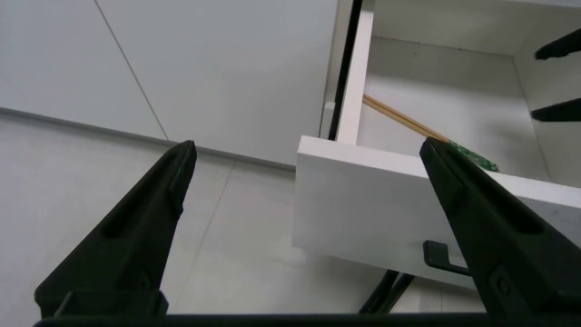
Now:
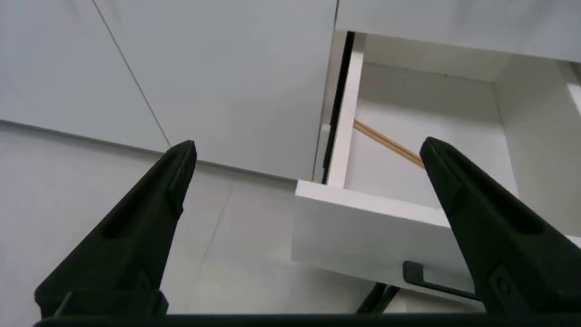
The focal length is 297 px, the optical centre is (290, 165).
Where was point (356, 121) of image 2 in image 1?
[365, 96]
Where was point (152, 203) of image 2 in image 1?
on the gripper
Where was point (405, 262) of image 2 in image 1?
[426, 242]
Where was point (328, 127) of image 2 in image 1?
[332, 105]
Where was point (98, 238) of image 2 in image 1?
on the gripper
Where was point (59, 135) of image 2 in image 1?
[49, 124]
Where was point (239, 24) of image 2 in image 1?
out of view
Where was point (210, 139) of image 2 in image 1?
[205, 121]
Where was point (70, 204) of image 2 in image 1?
[58, 194]
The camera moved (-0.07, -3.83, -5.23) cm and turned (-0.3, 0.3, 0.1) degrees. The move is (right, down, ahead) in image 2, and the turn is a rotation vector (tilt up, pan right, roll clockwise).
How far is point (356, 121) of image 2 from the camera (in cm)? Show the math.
In image 1: (365, 96)
Lens distortion: small
With the camera's turn undone = (365, 96) rotated by (0.3, -0.3, -0.1) degrees = (363, 94)
Disparity in y = 94 − 121 = -27 px
Pixels from centre = 94 − 165 = -71 px
Depth = (focal length × move down − pixels from centre × move ahead) / disparity = (297 × (-3.83) − (-71) × (-5.23)) / (-27) = (-1137.51 − 371.33) / (-27) = -1508.84 / (-27) = 55.9 cm
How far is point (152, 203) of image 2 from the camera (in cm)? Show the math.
In image 1: it moves with the camera, so can't triangulate
Depth by eye ≈ 9.1 cm
